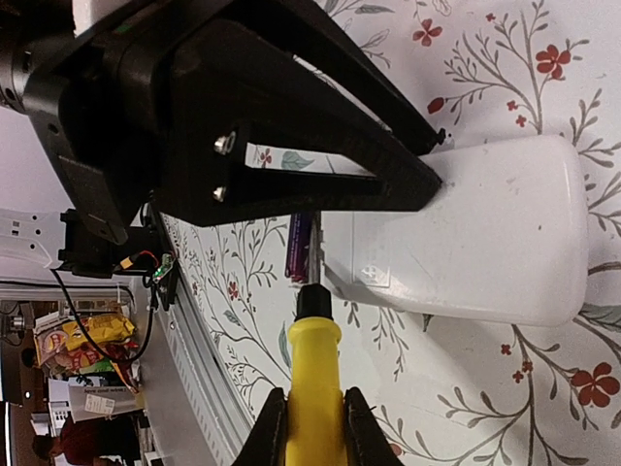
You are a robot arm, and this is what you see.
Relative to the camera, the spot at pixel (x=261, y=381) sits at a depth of 212 millimeters.
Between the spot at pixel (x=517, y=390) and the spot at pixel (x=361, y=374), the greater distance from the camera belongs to the spot at pixel (x=361, y=374).
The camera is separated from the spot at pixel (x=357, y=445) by 61 millimeters.
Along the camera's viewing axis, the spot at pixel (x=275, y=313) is 201 millimeters out.
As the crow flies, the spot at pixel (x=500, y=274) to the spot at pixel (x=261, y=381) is 181 millimeters.
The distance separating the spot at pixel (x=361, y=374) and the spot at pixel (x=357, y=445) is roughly 85 millimeters.
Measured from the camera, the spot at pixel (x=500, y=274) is 83 millimeters away.
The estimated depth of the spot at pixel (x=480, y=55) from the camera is 101 millimeters.
